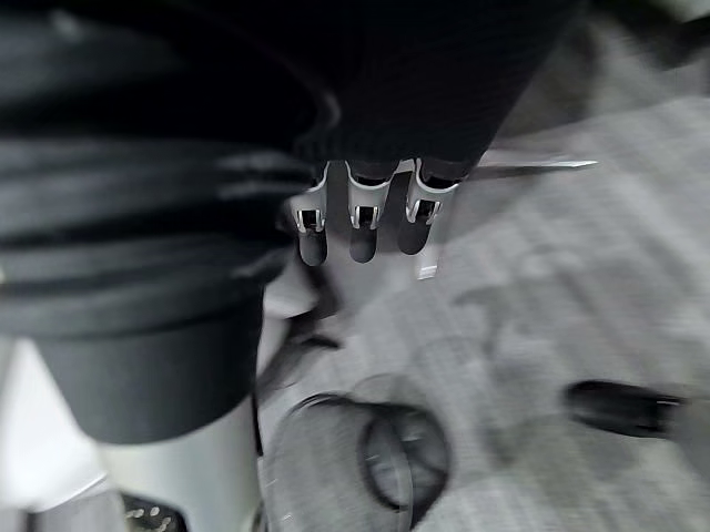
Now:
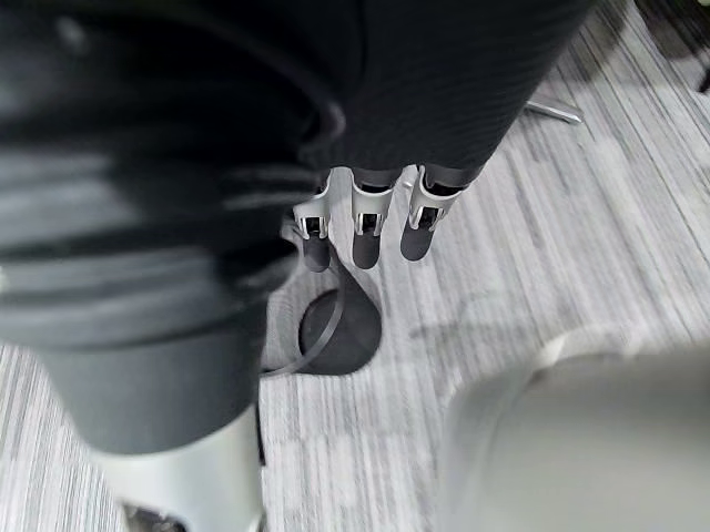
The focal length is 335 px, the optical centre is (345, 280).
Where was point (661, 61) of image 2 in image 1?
[652, 75]
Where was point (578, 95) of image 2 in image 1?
[573, 139]
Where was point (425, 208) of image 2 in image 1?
on the gripper
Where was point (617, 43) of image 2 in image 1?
[596, 70]
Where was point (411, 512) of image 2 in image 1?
out of view
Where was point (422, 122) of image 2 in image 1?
on the gripper
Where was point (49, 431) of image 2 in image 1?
out of view
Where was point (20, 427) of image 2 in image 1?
out of view
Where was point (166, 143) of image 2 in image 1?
on the gripper
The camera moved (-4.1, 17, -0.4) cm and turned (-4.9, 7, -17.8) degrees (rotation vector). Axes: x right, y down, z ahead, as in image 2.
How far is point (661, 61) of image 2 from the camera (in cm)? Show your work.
Match in image 1: (652, 75)
Lens distortion: too large to triangulate
Depth by eye ≈ 58.9 cm
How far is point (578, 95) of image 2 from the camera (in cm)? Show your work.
Match in image 1: (573, 139)
Lens distortion: small
Without the rotation = (573, 139) rotated by (4.9, -7, 17.8) degrees = (557, 185)
Disparity in y = 185 - 95 = 90 px
Pixels from centre = 185 - 280 = -95 px
Depth = (focal length × move down - pixels from centre × move ahead) / disparity = (335 × 17 - (-95) × (-0.4)) / 90 = (5695 - 38) / 90 = 5657 / 90 = 62.9 cm
